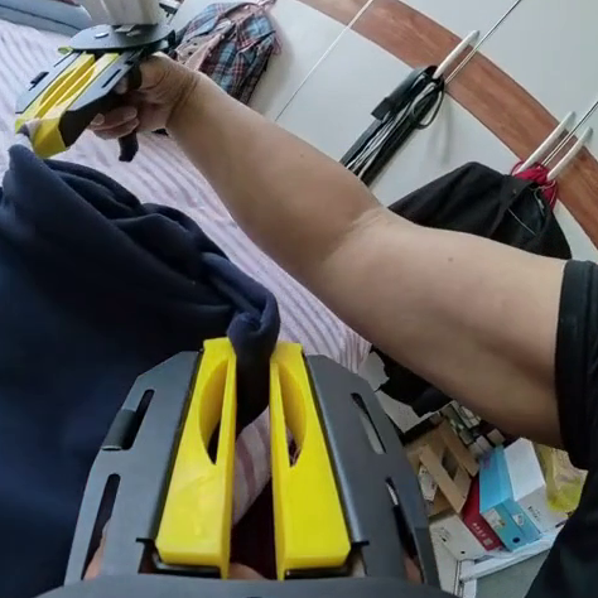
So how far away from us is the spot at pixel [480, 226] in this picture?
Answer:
1287 millimeters
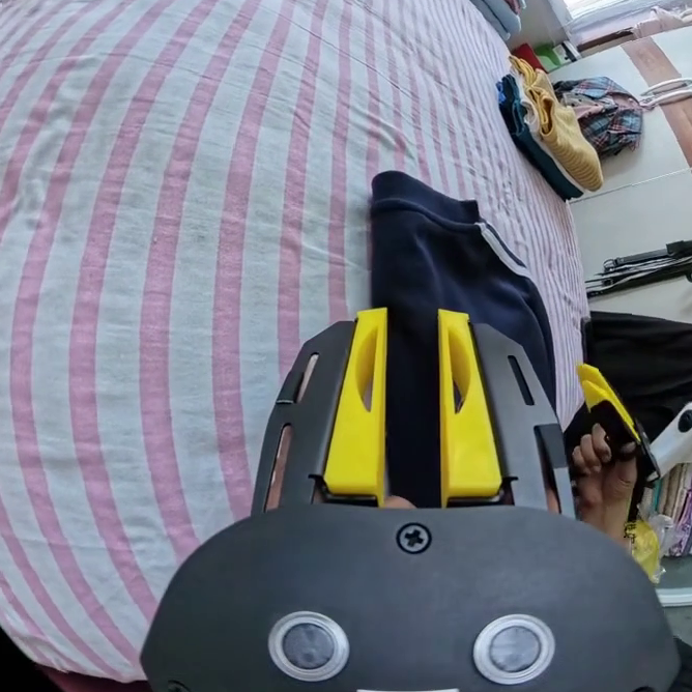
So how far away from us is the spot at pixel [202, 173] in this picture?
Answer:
152 millimeters
